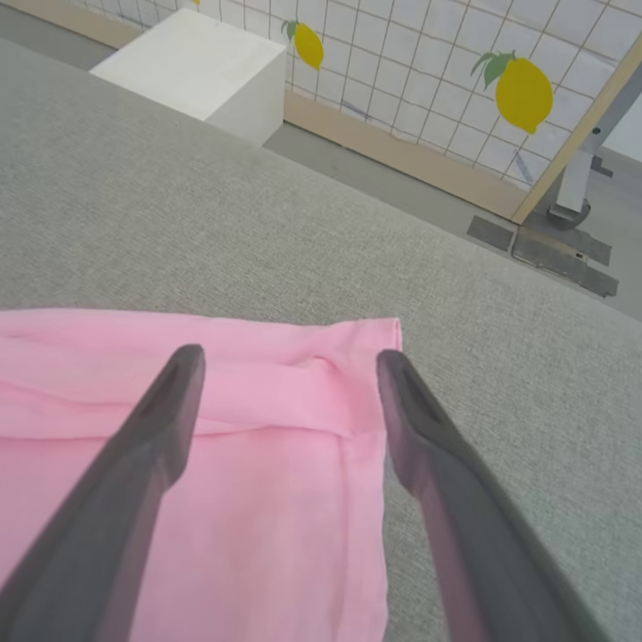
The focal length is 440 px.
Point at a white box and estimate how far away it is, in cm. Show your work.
Position in the image: (203, 61)
Endpoints: (138, 38), (283, 101)
Size in pixels = √((283 - 138)² + (101 - 38)²) = 158 px
Actual size ≈ 26.4 cm
Distance = focal length · actual size / size in pixels = 440 · 26.4 / 158 = 73.5 cm
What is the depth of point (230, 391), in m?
0.177
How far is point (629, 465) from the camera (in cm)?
19.5
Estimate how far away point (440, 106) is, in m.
0.664
